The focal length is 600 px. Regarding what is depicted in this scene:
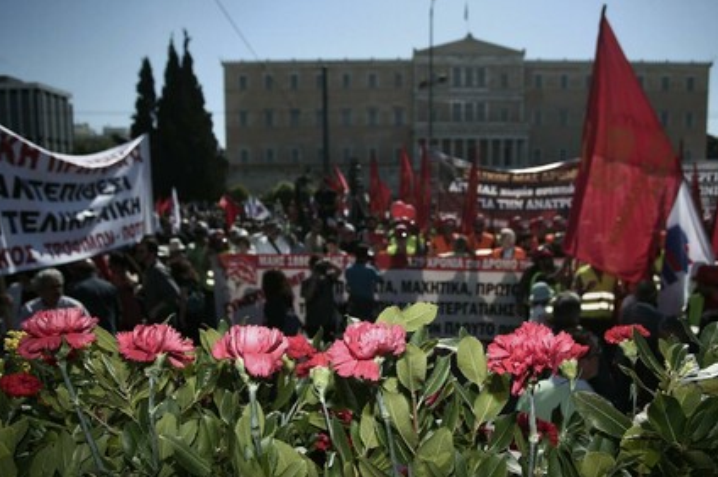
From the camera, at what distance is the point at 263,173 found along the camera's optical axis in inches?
2479

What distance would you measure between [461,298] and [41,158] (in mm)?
3599

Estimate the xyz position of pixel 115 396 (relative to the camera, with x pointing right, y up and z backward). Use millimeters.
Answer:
(-553, -362, -1401)

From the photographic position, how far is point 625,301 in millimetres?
4251

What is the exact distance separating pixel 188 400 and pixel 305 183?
13.8m

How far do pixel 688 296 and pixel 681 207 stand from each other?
94 centimetres

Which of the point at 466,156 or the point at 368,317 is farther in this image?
the point at 466,156

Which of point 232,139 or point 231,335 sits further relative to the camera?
point 232,139

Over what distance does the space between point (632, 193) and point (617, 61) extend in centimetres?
99

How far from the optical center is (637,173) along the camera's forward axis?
439 centimetres

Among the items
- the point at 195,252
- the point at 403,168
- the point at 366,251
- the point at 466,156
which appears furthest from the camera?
the point at 466,156

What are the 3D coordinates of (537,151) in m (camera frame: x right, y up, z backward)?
(19.77, 9.64, -65.44)

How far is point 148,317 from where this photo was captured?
596cm

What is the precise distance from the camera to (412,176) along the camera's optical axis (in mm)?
15506

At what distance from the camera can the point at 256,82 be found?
2702 inches

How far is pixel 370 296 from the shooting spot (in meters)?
5.95

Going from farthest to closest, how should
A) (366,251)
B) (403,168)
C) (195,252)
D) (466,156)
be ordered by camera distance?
1. (466,156)
2. (403,168)
3. (195,252)
4. (366,251)

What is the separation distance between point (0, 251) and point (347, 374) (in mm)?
3229

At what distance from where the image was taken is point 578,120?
211 feet

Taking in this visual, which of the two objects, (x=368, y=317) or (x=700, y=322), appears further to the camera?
(x=368, y=317)

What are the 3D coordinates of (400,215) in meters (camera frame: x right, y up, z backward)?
(1.01, 0.55, -14.42)

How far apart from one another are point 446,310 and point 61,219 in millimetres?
3317

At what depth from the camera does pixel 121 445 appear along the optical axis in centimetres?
126
